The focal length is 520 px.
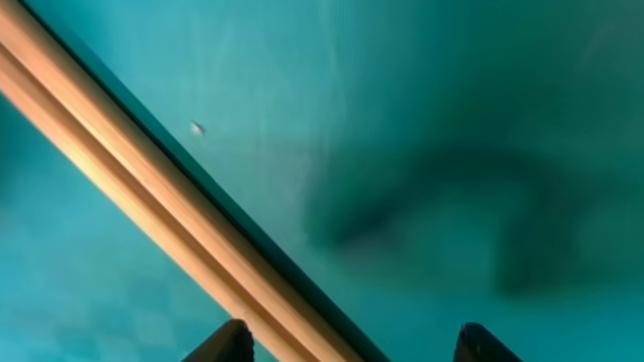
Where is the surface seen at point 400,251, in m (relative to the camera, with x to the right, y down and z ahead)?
(0.016, 0.014, 0.106)

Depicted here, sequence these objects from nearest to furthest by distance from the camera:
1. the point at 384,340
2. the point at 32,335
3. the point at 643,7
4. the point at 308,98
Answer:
the point at 643,7 → the point at 308,98 → the point at 384,340 → the point at 32,335

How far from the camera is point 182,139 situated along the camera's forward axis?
0.350 feet

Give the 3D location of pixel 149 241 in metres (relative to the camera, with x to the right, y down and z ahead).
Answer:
(-0.040, 0.014, 0.123)

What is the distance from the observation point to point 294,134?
0.100 meters

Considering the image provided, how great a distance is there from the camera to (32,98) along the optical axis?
106mm

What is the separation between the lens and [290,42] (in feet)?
0.298

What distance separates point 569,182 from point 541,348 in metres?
0.041

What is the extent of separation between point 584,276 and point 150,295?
10.0cm

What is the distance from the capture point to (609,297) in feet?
0.326

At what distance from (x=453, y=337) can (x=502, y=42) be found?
66 mm

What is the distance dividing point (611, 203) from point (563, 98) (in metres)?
0.022

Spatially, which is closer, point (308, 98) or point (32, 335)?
point (308, 98)

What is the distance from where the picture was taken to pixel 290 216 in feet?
0.358

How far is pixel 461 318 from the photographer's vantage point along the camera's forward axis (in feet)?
0.365

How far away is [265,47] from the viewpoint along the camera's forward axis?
9.3 centimetres

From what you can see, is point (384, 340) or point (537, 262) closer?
point (537, 262)

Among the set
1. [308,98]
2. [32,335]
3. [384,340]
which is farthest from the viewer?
[32,335]

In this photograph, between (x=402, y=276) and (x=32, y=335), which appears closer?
(x=402, y=276)

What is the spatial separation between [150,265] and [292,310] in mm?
36

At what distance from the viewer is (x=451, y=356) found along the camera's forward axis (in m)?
0.117

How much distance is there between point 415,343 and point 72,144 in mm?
86

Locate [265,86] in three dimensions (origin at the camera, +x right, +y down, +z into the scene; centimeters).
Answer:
(-1.0, -1.8, 9.6)
